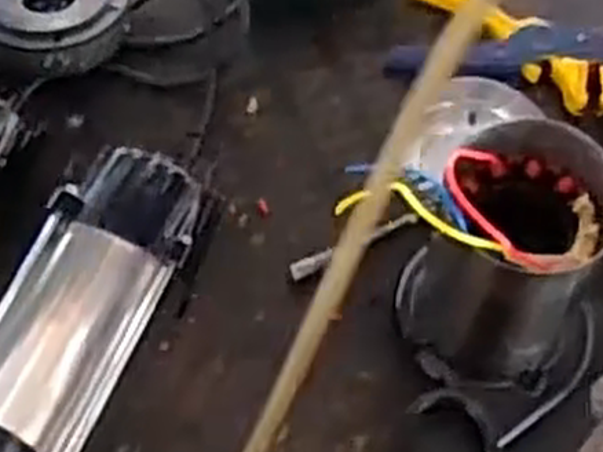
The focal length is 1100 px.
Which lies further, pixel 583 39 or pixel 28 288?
pixel 583 39

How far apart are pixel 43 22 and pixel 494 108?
32.2 cm

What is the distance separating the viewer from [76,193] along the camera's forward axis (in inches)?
25.37

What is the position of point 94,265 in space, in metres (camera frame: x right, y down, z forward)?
(-0.120, 0.023, 0.638)

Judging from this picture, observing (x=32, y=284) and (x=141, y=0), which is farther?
(x=141, y=0)

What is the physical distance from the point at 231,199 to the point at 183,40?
13.7 cm

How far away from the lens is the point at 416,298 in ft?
2.24

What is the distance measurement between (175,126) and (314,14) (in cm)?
14.3

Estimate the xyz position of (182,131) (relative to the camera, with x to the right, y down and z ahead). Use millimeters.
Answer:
(-83, -65, 758)

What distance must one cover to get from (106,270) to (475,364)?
0.739ft

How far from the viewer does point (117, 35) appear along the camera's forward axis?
0.77 meters

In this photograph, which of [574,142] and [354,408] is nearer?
[574,142]

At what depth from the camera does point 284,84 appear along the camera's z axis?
0.79m

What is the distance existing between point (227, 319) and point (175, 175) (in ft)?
0.34

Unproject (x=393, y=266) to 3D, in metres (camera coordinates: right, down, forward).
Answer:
(0.057, 0.025, 0.691)

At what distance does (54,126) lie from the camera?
0.77m

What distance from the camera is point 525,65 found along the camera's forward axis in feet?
2.60

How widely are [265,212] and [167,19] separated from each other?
0.17 meters

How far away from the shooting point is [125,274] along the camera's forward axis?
63.9cm

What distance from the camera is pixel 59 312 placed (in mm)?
627

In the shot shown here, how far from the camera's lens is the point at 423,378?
2.219 feet

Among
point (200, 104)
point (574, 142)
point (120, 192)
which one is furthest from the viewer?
point (200, 104)

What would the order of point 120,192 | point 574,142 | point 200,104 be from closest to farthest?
point 574,142, point 120,192, point 200,104
